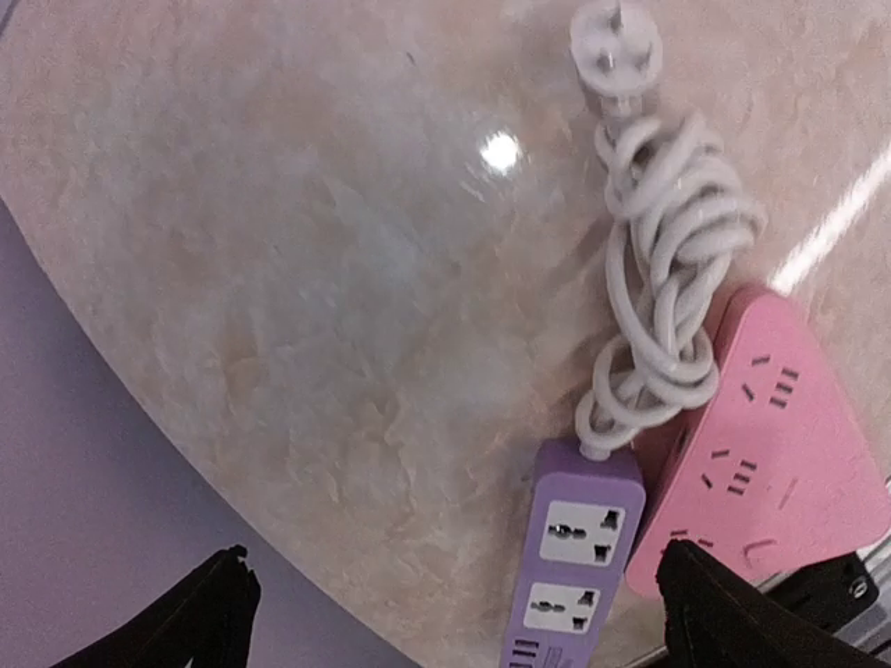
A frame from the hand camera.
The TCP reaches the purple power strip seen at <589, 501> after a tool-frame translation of 2.4 inches right, 2.5 inches down and 3.2 inches forward.
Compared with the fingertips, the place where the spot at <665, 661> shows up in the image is lower.
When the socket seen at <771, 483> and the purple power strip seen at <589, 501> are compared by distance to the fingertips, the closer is the purple power strip.
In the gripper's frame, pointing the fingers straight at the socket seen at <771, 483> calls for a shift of 5.3 inches right and 1.7 inches down.
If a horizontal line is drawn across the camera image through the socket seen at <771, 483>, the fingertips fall below it.
